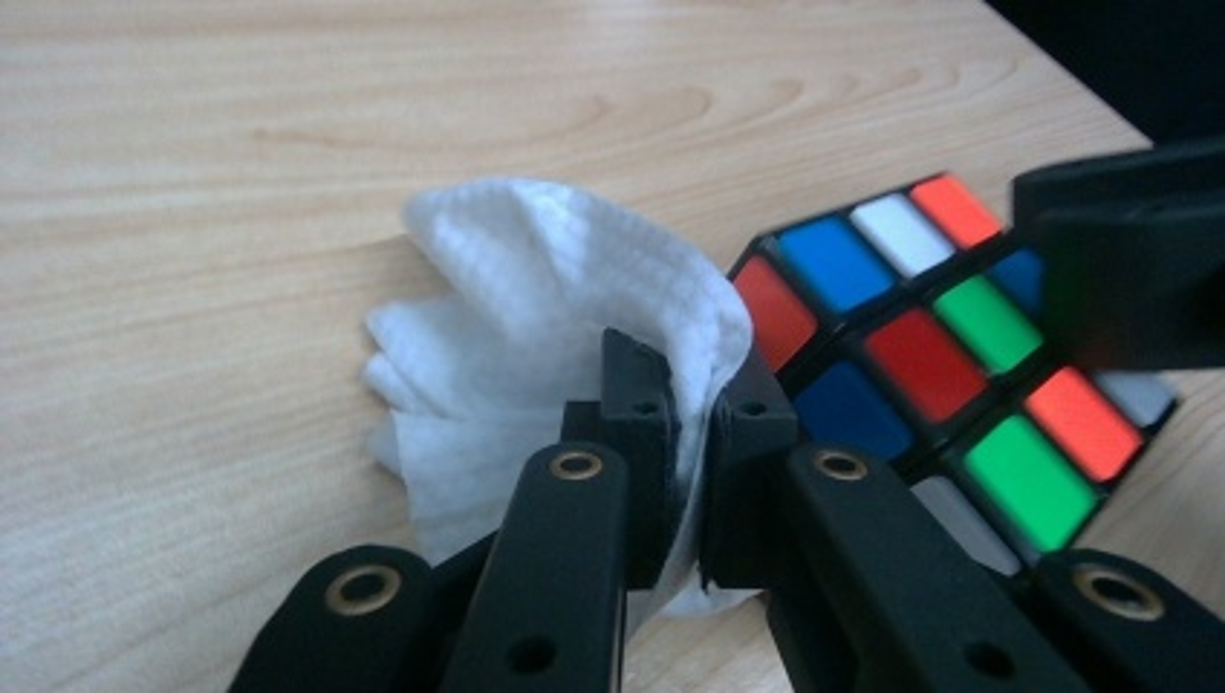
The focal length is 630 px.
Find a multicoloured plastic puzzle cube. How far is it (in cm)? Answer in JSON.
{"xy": [891, 290], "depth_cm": 9.2}
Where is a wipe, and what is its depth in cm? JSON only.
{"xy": [559, 267], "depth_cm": 9.5}
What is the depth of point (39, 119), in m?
0.13
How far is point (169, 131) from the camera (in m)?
0.14
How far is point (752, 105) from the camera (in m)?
0.22
